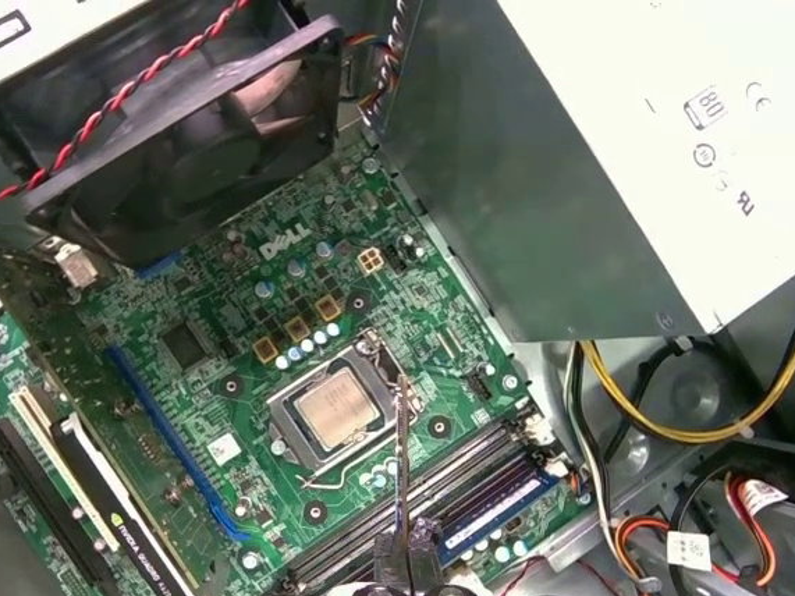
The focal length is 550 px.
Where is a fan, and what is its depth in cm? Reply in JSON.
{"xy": [219, 138], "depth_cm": 16.3}
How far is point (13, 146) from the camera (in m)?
0.132
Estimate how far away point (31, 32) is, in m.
0.117
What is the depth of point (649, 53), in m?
0.146
